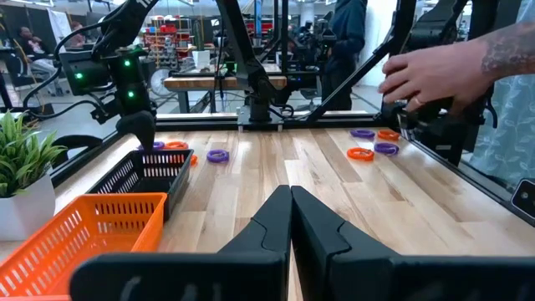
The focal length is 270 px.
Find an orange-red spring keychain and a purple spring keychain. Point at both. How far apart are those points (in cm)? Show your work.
Orange-red spring keychain: pixel (361, 154), depth ≈ 57.8 cm
Purple spring keychain: pixel (218, 155), depth ≈ 59.8 cm
Gap in the image plane ≈ 30.9 cm
Depth gap = 59.8 - 57.8 = 2.0 cm
Distance = √(gap in the image plane² + depth gap²) = √(30.9² + 2.0²) = 31.0 cm
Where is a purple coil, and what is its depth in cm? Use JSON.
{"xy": [364, 134], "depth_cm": 69.5}
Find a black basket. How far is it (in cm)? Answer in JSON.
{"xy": [149, 171], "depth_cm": 49.0}
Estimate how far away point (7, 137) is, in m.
0.35
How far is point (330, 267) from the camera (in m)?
0.06
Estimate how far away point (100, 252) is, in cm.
32.9
